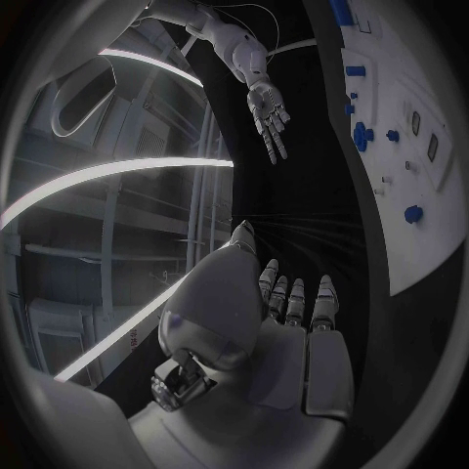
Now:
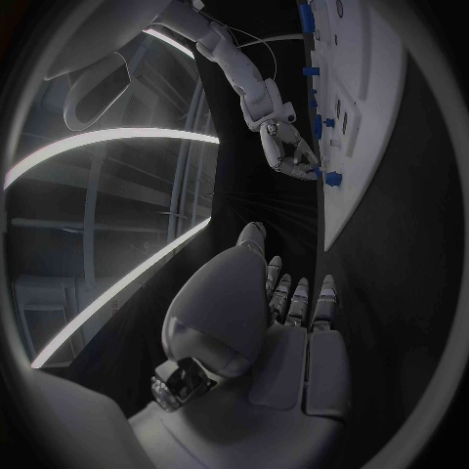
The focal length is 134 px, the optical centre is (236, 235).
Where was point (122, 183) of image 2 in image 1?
[139, 213]
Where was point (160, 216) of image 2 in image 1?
[178, 244]
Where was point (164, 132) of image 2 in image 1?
[178, 160]
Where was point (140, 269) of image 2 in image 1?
[159, 300]
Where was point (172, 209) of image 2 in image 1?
[190, 236]
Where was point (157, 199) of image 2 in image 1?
[175, 228]
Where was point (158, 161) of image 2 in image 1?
[174, 190]
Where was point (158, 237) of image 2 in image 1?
[177, 265]
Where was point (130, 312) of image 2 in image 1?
[150, 350]
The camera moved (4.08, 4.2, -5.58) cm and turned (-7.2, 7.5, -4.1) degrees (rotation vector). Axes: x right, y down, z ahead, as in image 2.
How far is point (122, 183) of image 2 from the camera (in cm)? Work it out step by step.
Same point in image 1: (139, 213)
Lens distortion: too large to triangulate
Depth ≈ 149.3 cm
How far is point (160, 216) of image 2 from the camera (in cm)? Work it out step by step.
Same point in image 1: (178, 244)
Lens distortion: too large to triangulate
Depth ≈ 223.8 cm
